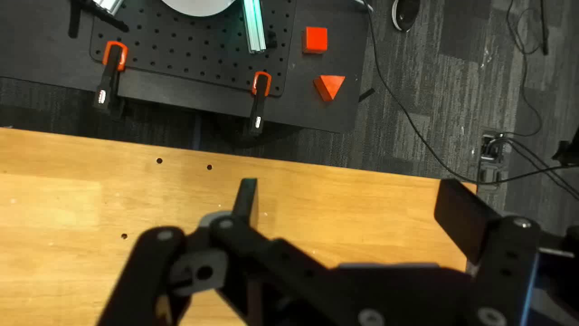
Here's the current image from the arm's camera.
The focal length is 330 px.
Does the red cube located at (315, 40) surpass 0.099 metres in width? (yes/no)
no

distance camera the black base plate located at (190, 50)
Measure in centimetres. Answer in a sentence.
Relative to the camera, the black base plate located at (190, 50) sits at a depth of 53.0 centimetres.

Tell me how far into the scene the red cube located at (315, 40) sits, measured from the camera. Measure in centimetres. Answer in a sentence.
Measured from the camera, the red cube located at (315, 40) is 57.1 centimetres away.

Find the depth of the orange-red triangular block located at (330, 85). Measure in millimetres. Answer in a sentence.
The orange-red triangular block located at (330, 85) has a depth from the camera of 567 millimetres.

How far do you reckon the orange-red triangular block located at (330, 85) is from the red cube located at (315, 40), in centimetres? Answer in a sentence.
The vector from the orange-red triangular block located at (330, 85) to the red cube located at (315, 40) has a length of 8.3 centimetres.

